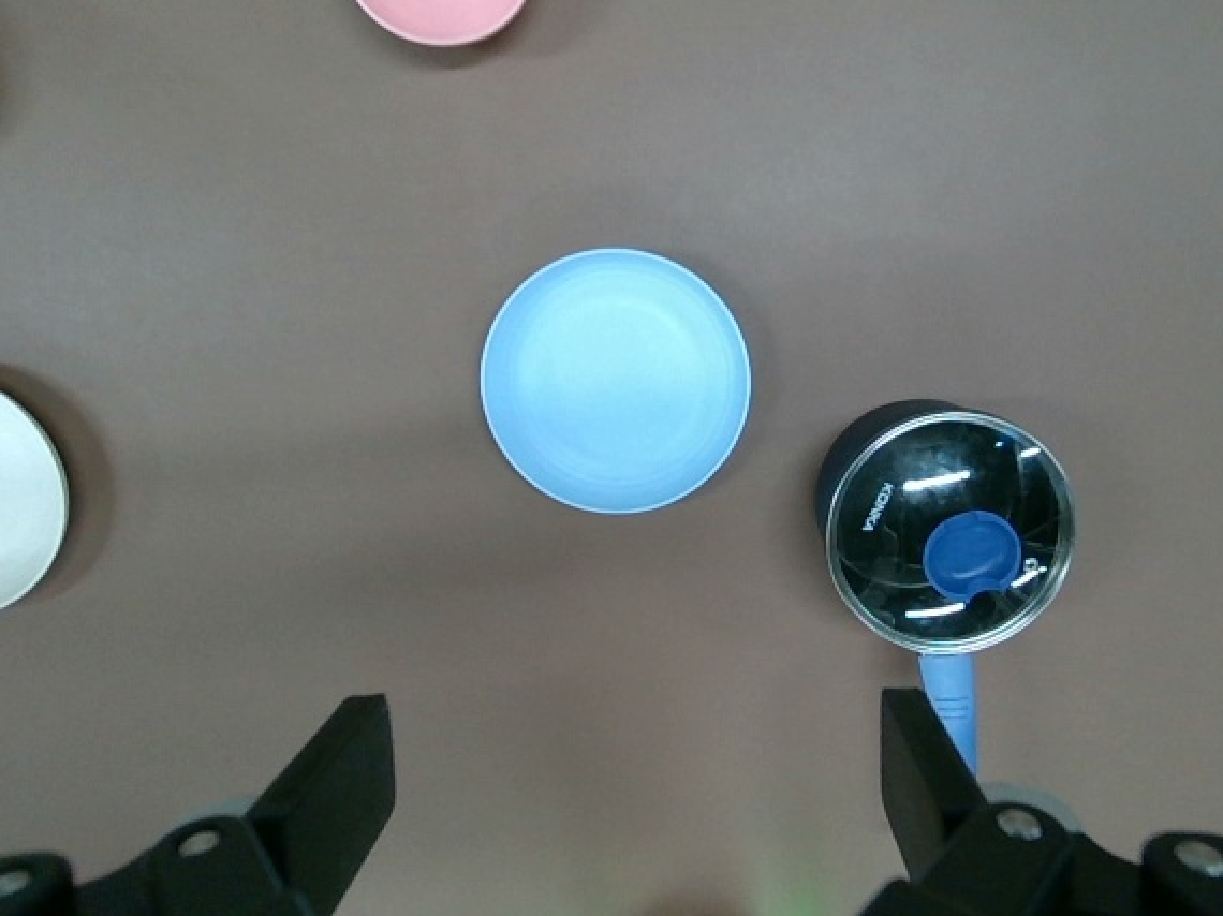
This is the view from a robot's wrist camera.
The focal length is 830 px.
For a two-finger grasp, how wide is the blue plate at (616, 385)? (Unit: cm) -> 19.9 cm
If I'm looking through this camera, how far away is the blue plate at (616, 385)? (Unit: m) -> 0.633 m
